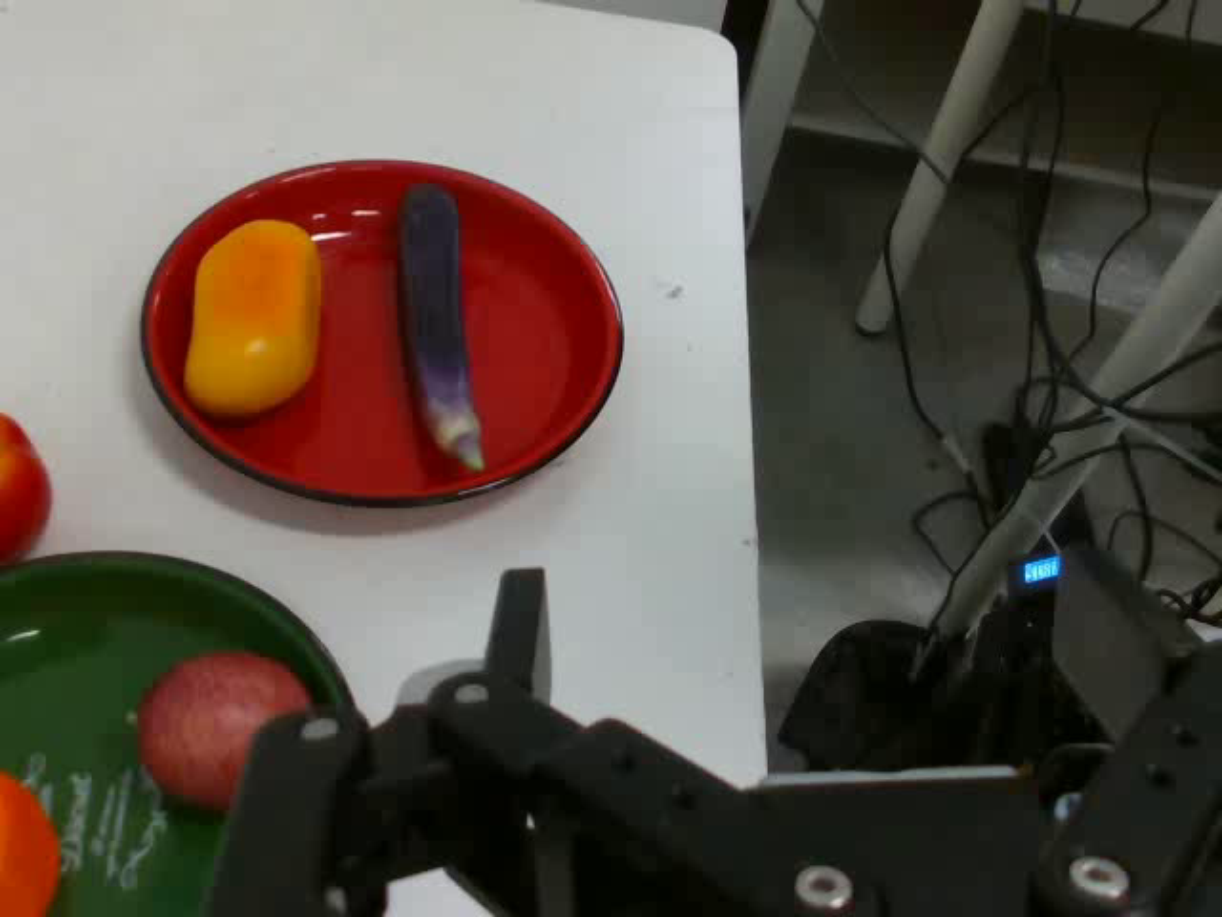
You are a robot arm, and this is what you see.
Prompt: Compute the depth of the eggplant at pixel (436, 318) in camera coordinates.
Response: 599 millimeters.

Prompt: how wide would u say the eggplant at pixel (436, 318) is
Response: 33 millimeters.

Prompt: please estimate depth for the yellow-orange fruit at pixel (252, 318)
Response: 568 millimeters.

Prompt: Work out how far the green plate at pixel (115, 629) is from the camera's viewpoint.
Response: 498 millimeters.

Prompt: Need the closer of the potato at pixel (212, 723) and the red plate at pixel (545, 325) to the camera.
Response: The potato.

